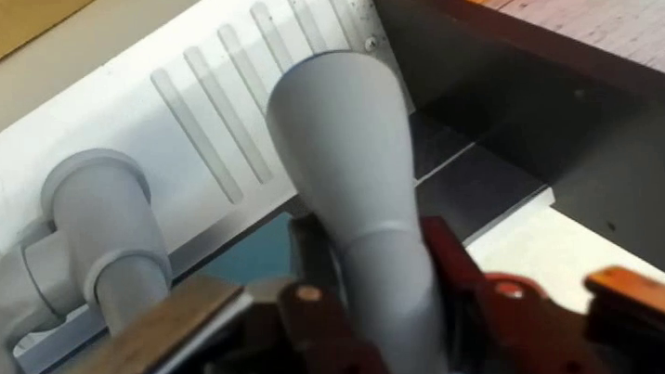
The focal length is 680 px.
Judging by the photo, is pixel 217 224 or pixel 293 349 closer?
pixel 293 349

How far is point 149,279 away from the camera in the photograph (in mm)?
243

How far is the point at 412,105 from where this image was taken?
358 millimetres

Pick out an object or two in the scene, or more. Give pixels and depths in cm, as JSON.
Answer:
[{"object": "dark post", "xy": [595, 77], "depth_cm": 22.1}]

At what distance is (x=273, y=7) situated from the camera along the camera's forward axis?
30.6 centimetres

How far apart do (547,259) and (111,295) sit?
174 mm

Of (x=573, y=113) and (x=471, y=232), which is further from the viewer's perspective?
(x=471, y=232)

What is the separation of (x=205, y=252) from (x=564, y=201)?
168 millimetres

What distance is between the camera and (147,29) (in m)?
0.296

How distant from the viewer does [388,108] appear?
0.174 m

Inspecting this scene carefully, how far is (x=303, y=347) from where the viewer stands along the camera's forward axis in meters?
0.108

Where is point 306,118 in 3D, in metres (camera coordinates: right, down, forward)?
(-0.007, -0.017, 0.173)

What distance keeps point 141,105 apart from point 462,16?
140mm

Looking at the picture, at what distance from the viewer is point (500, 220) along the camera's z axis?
0.285 metres

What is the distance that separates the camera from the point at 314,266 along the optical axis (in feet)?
0.479

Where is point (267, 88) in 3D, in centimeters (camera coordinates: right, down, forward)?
(-3.1, -4.6, 32.0)

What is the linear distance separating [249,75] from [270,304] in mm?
199

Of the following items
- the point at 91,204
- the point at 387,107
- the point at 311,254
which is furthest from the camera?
the point at 91,204
